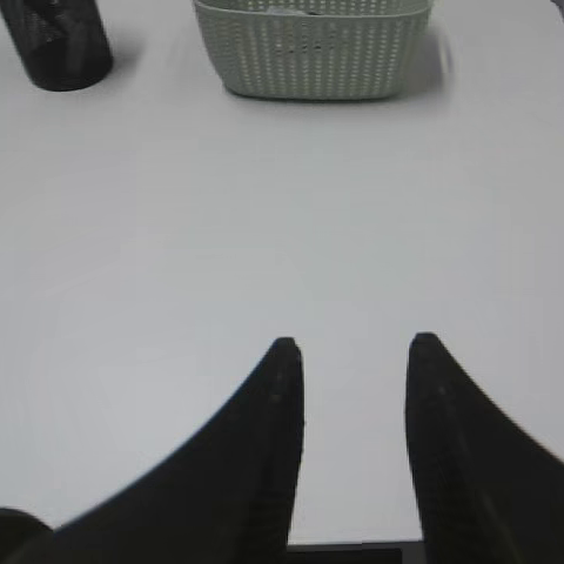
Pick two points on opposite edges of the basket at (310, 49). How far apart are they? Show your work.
Real span ~ 16.8 cm
Opposite edges: (207, 49), (414, 49)
Apparent span = 414 - 207 = 207 px
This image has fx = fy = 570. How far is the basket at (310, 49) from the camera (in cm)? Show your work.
Depth = focal length * real span / apparent span = 570 * 16.8 / 207 = 46.3 cm
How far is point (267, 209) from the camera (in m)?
0.42
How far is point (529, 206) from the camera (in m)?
0.44
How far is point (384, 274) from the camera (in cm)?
39.3
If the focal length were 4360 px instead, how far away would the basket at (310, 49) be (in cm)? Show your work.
Depth = focal length * real span / apparent span = 4360 * 16.8 / 207 = 353.9 cm
